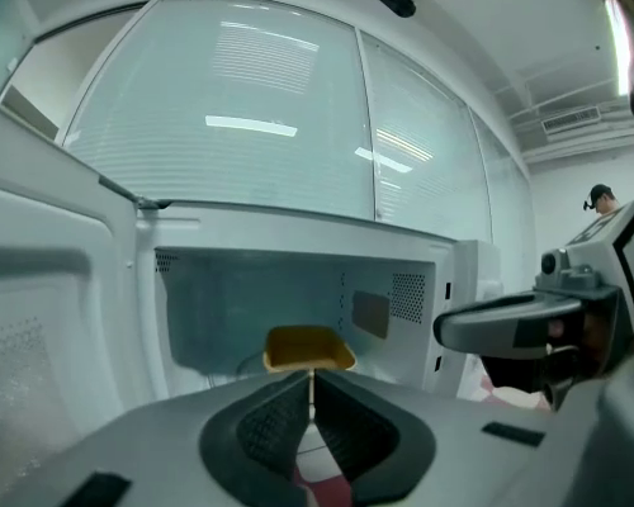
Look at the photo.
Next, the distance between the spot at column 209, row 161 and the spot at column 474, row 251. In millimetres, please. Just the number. 618
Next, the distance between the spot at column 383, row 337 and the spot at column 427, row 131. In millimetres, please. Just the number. 1118
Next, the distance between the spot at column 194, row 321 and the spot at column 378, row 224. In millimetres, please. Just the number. 321
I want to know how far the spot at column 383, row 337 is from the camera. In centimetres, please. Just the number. 28.4
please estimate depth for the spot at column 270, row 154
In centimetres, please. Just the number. 54.6
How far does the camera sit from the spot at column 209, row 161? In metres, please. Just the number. 0.477
